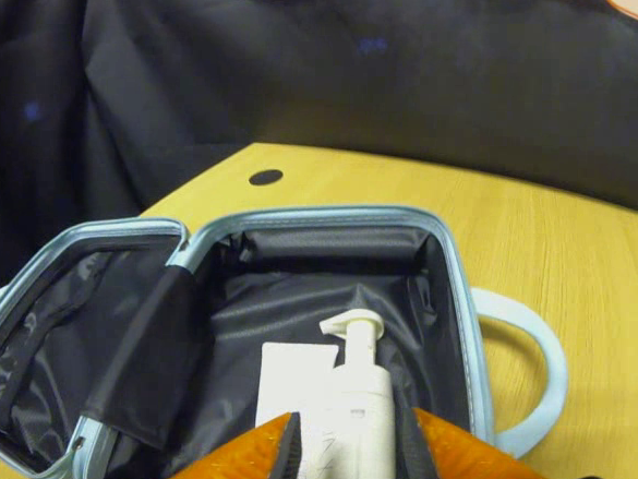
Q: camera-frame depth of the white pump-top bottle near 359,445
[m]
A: The estimated depth of the white pump-top bottle near 359,445 from the camera is 0.153 metres.
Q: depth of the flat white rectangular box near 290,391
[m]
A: The estimated depth of the flat white rectangular box near 290,391 from the camera is 0.236 metres.
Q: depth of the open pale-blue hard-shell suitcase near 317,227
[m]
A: The estimated depth of the open pale-blue hard-shell suitcase near 317,227 from the camera is 0.337 metres.
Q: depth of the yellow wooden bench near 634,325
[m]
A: The estimated depth of the yellow wooden bench near 634,325 from the camera is 0.237 metres.
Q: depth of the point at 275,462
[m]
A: The estimated depth of the point at 275,462 from the camera is 0.094 metres.
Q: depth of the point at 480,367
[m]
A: The estimated depth of the point at 480,367 from the camera is 0.176 metres.
